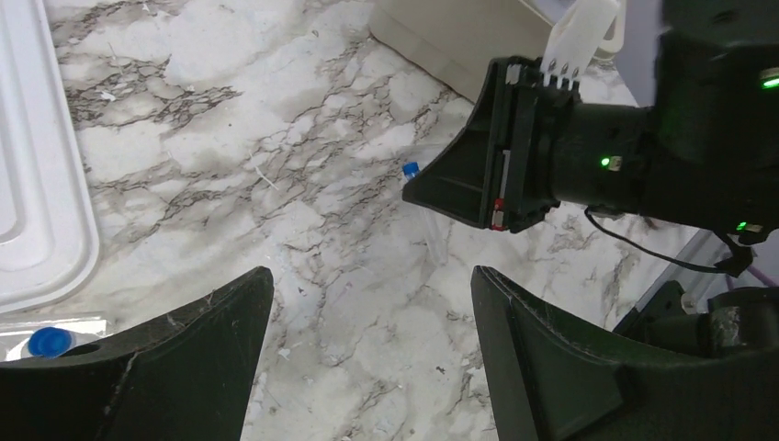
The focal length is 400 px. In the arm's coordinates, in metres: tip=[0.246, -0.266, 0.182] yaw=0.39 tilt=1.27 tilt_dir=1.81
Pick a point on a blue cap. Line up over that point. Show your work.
Blue cap: at (50, 344)
Where the gripper would land: (282, 324)
Offset right in the picture ≈ -0.111 m
Offset up in the picture ≈ -0.023 m
Picture right, in the arm's axes = (cos(yaw), sin(yaw)) = (cos(0.39), sin(0.39)) = (0.925, 0.380)
Picture up, in the arm's axes = (-sin(yaw), cos(yaw)) = (-0.380, 0.925)
Move = offset right × picture right + offset up × picture up = -0.111 × (0.925, 0.380) + (-0.023) × (-0.380, 0.925) = (-0.094, -0.063) m
Goal = tip + move = (0.246, -0.266) + (-0.094, -0.063) = (0.152, -0.329) m
Length of the move = √((-0.094)² + (-0.063)²) = 0.113 m
Lined up before moving (within 0.02 m)? 0.113 ≥ 0.02, so no
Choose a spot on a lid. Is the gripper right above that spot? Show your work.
Lid: at (47, 218)
Where the gripper would land: (282, 324)
Offset right in the picture ≈ -0.147 m
Offset up in the picture ≈ 0.053 m
Picture right, in the arm's axes = (cos(yaw), sin(yaw)) = (cos(0.39), sin(0.39)) = (0.925, 0.380)
Picture up, in the arm's axes = (-sin(yaw), cos(yaw)) = (-0.380, 0.925)
Move = offset right × picture right + offset up × picture up = -0.147 × (0.925, 0.380) + 0.053 × (-0.380, 0.925) = (-0.156, -0.007) m
Goal = tip + move = (0.246, -0.266) + (-0.156, -0.007) = (0.090, -0.273) m
Length of the move = √((-0.156)² + (-0.007)²) = 0.156 m
Lined up (within 0.02 m)? 0.156 ≥ 0.02, so no
